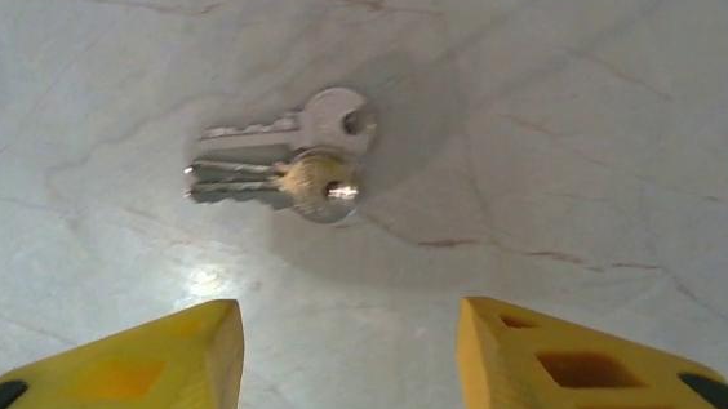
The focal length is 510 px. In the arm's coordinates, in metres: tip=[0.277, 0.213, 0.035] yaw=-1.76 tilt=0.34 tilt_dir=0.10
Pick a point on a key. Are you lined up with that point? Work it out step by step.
Key: pixel (292, 167)
Going straight down, the gripper lands at: (357, 274)
Offset right in the image ~ -0.014 m
Offset up in the image ~ 0.026 m
Image right, in the arm's axes = (cos(yaw), sin(yaw)) = (cos(-1.76), sin(-1.76)) = (-0.188, -0.982)
Image up, in the arm's axes = (-sin(yaw), cos(yaw)) = (0.982, -0.188)
Move = offset right * image right + offset up * image up = -0.014 * (-0.188, -0.982) + 0.026 * (0.982, -0.188) = (0.028, 0.009) m
Target = tip + move = (0.277, 0.213) + (0.028, 0.009) = (0.305, 0.222) m
Length of the move = sqrt(0.028**2 + 0.009**2) = 0.029 m
Lined up (within 0.02 m)? 0.029 >= 0.02, so no
